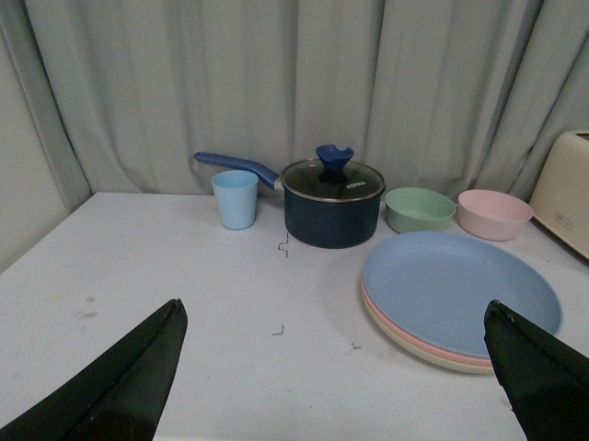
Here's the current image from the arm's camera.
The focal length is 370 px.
From the viewpoint of this photo, the spot at pixel [366, 209] is 0.56m away.
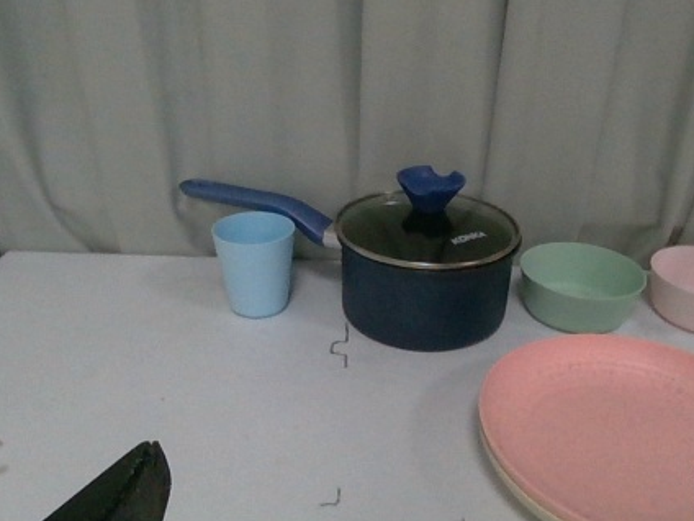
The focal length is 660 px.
From the viewpoint of this photo, the spot at pixel [629, 276] is 0.63m away.
